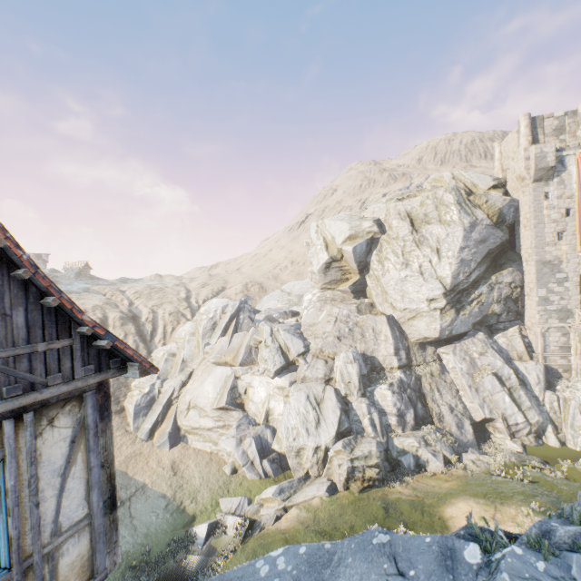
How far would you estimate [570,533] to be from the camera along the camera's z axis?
4547 mm

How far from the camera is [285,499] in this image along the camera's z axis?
1795 cm

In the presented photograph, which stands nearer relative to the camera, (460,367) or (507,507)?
(507,507)

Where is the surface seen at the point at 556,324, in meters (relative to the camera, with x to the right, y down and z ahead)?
(21.82, 2.80, 23.88)

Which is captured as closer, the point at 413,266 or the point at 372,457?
the point at 372,457

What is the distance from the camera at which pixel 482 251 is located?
25.7 meters

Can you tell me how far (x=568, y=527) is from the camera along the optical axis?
15.1 feet

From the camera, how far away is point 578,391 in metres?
22.0

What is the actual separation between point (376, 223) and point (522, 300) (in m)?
14.9

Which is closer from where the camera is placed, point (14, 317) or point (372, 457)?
point (14, 317)

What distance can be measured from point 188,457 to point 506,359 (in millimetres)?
26943

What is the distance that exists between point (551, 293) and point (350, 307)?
1657 cm

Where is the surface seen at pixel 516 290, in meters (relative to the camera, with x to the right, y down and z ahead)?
(20.15, -0.04, 25.95)

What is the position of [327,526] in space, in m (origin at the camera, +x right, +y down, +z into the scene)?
(1.92, 12.33, 15.15)

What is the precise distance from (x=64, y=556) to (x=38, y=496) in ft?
3.48

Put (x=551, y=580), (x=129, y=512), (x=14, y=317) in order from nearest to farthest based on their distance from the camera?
1. (x=14, y=317)
2. (x=551, y=580)
3. (x=129, y=512)

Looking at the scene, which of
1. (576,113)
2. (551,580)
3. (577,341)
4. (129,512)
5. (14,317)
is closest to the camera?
(14,317)

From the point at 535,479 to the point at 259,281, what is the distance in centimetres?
4664

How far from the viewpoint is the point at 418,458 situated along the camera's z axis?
19.6m

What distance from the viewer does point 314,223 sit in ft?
121

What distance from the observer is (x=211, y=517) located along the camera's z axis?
17484mm

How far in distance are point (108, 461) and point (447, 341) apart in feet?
92.7

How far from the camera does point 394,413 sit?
887 inches
